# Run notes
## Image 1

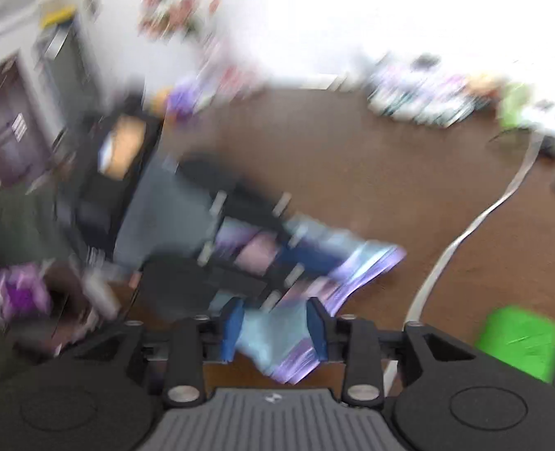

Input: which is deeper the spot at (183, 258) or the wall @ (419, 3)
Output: the wall @ (419, 3)
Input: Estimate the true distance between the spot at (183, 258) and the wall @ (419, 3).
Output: ~76.8 cm
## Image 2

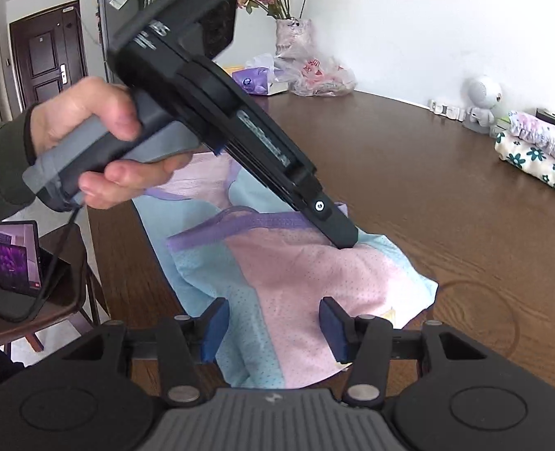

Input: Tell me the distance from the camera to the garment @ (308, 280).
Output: ~18.2 cm
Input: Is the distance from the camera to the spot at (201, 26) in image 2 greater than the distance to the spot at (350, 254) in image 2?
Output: no
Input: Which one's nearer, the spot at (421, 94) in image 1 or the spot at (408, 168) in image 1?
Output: the spot at (408, 168) in image 1
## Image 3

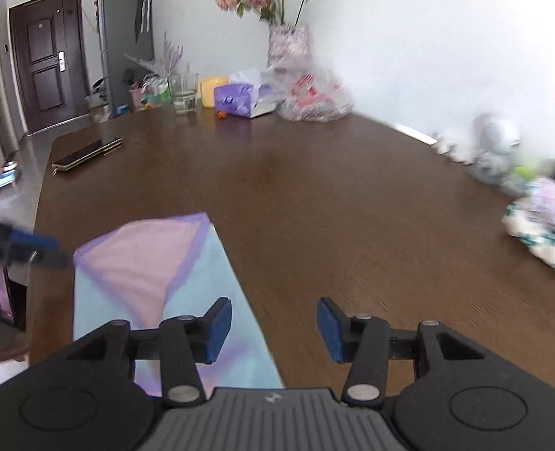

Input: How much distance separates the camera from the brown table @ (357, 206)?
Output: ~40.6 cm
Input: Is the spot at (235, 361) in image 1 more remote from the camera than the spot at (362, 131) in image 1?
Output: no
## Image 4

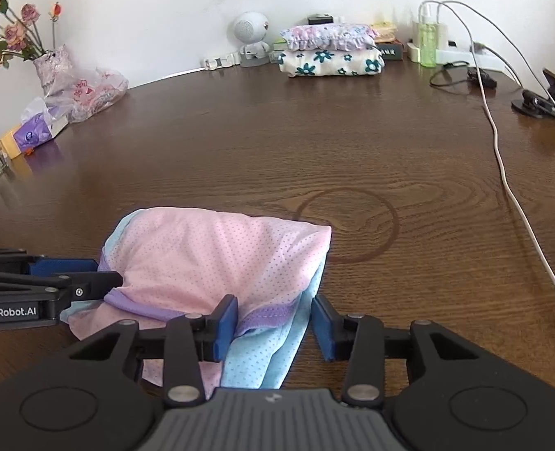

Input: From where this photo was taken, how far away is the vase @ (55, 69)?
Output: ~68.8 cm
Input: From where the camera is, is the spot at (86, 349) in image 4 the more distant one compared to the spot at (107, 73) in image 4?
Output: no
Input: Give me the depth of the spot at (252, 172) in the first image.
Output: ~46.7 cm
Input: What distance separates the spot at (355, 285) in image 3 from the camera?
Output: ~29.1 cm
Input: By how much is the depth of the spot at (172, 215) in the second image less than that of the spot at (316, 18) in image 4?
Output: 25.8 cm
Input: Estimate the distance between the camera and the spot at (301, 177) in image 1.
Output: ~41.9 cm
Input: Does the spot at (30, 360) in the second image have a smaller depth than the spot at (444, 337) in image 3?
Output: no
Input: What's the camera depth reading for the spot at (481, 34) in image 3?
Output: ~43.4 cm
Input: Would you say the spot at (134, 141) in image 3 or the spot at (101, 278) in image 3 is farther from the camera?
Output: the spot at (134, 141) in image 3
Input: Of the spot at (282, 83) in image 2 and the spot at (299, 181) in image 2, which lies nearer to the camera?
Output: the spot at (299, 181) in image 2
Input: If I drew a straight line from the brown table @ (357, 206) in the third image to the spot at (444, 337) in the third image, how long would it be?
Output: ~33.8 cm
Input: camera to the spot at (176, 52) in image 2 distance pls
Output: ~13.8 cm
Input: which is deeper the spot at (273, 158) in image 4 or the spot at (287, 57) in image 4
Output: the spot at (287, 57) in image 4
